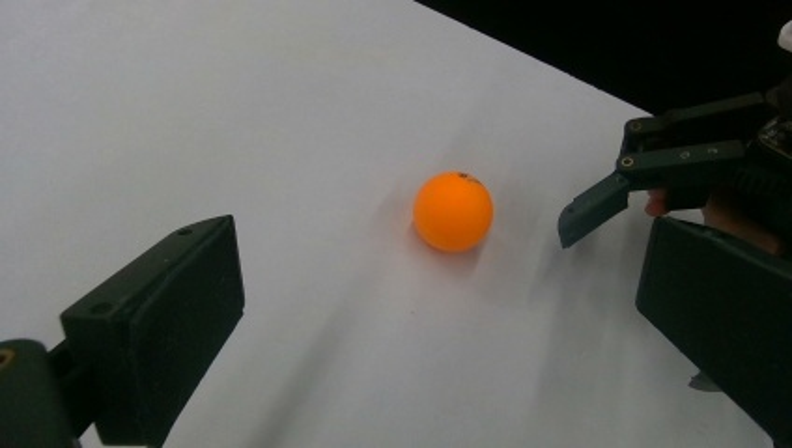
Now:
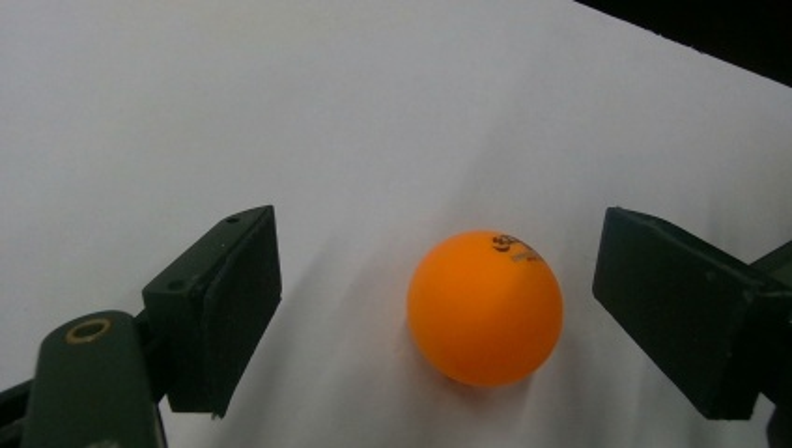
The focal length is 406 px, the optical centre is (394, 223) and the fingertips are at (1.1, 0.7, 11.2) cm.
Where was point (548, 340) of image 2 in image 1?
[486, 221]
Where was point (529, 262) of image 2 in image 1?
[475, 184]
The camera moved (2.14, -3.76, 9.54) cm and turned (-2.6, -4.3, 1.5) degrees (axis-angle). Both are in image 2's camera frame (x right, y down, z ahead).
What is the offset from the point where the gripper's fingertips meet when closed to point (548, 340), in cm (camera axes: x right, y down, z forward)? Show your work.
Same point in image 1: (486, 221)
Lens distortion: small
Without the rotation = (486, 221) rotated by (2.6, 4.3, -1.5) degrees = (518, 199)
Shift in y = 199 − 340 = -141 px
Pixels from centre = 199 − 223 = -24 px
Depth = (focal length × move down − pixels from centre × move ahead) ÷ shift = (406 × (-3.76) − (-24) × 9.54) ÷ (-141) = (-1526.56 − (-228.96)) ÷ (-141) = -1297.6 ÷ (-141) = 9.2 cm
Right of the camera = (x − centre x) × depth ÷ focal length = (548 − 394) × 9.2 ÷ 406 = 3.5 cm
Down from the camera = (y − centre y) × depth ÷ focal length = (340 − 223) × 9.2 ÷ 406 = 2.7 cm
From the fingertips = (right, down, depth) − fingertips = (3.5, 2.7, 9.2) − (1.1, 0.7, 11.2) = (2.4, 2.0, -2.0) cm
Would the fingertips close on that exact spot? maybe
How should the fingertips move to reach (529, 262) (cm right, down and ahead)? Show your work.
Same point in image 1: (475, 184)
Lens distortion: small
Without the rotation = (475, 184) rotated by (2.6, 4.3, -1.5) degrees = (506, 162)
Shift in y = 162 − 262 = -100 px
Pixels from centre = 162 − 223 = -61 px
Depth = (focal length × move down − pixels from centre × move ahead) ÷ shift = (406 × (-3.76) − (-61) × 9.54) ÷ (-100) = (-1526.56 − (-581.94)) ÷ (-100) = -944.62 ÷ (-100) = 9.4 cm
Right of the camera = (x − centre x) × depth ÷ focal length = (529 − 394) × 9.4 ÷ 406 = 3.1 cm
Down from the camera = (y − centre y) × depth ÷ focal length = (262 − 223) × 9.4 ÷ 406 = 0.9 cm
From the fingertips = (right, down, depth) − fingertips = (3.1, 0.9, 9.4) − (1.1, 0.7, 11.2) = (2.0, 0.2, -1.8) cm
Would the fingertips close on that exact spot? maybe
